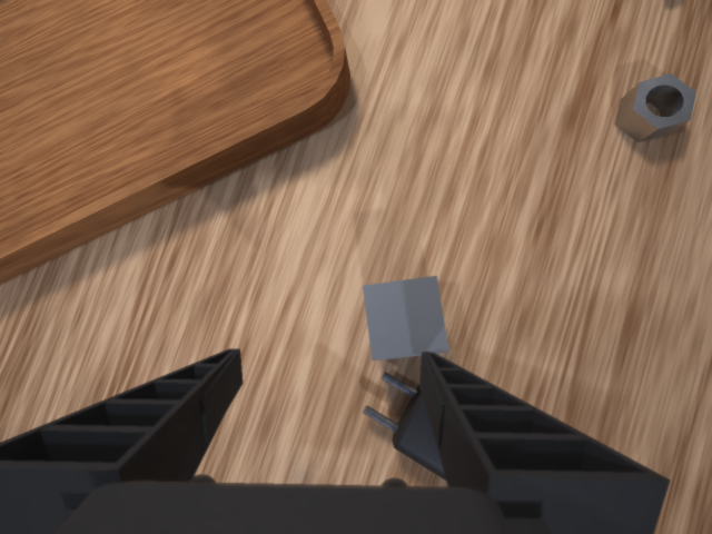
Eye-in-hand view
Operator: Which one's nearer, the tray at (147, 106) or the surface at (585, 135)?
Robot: the surface at (585, 135)
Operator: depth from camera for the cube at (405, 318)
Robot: 13.9 cm
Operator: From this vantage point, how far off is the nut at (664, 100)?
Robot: 16.3 cm
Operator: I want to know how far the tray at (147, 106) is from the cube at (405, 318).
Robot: 20.7 cm
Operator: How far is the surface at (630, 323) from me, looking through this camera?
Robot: 15.8 cm
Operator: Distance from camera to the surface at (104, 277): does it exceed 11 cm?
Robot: yes
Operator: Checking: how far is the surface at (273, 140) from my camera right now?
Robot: 18.0 cm
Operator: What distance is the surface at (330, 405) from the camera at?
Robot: 17.0 cm
